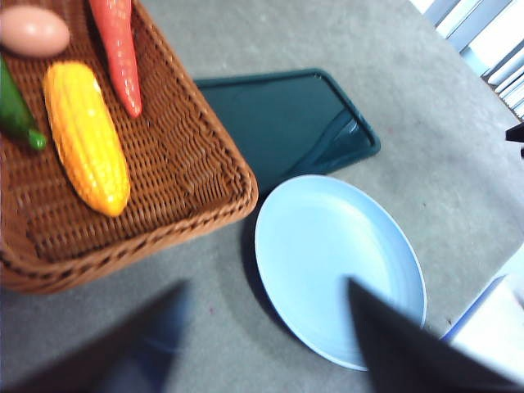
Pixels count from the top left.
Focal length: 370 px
> Starting from the centre of the picture, which direction leads away from the smooth peach egg-like ball, left or right?
A: right B: left
A
> If rows were numbered upward starting from the bottom edge, which of the stubby orange-yellow corn cob or the red-orange carrot would be in a lower-numbered row?
A: the red-orange carrot B: the stubby orange-yellow corn cob
B
> After rotating the frame by 180°, which direction from the smooth peach egg-like ball, left or right, would you look to find the red-orange carrot?
A: right B: left
B
> Which half of the picture would contain the red-orange carrot, left or right, after a flip that keeps the top and bottom edges where they are?
A: left B: right
B
> If a printed copy of the photo were rotated by 180 degrees once, where would the stubby orange-yellow corn cob be, right or left?
A: left B: right
B
> Relative to the stubby orange-yellow corn cob, is a leftward gripper move in the camera view a move toward or away from it?
A: toward B: away from
A
